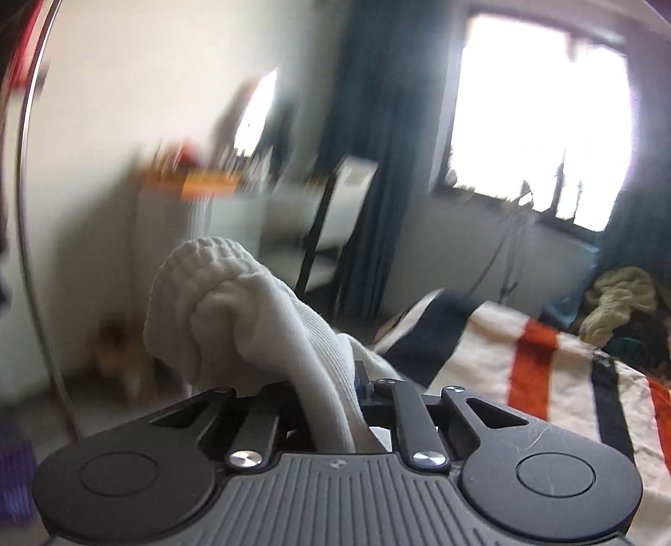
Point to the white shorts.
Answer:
(235,311)

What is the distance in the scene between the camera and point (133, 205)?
1.009 metres

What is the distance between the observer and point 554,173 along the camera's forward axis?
144.8 centimetres

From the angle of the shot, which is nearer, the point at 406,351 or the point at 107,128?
the point at 406,351

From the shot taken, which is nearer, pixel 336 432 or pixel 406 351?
pixel 336 432

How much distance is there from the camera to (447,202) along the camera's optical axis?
1.696 meters

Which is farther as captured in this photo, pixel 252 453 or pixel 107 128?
pixel 107 128

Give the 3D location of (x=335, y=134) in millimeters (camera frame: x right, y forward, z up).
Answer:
(-27, 1853, 1026)

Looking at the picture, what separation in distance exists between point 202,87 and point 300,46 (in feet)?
2.428

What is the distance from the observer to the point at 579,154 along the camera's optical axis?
4.321ft

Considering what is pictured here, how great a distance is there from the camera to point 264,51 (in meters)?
1.242

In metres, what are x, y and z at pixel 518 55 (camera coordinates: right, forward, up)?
(1.169, 1.333, 1.543)

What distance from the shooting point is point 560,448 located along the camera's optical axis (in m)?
0.054

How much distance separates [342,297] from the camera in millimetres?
2036

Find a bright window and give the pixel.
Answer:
(545, 105)

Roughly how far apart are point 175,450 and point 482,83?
7.294ft

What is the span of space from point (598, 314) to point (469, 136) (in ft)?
4.232

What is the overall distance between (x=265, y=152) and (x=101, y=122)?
0.923m

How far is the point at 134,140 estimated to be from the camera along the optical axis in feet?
2.975
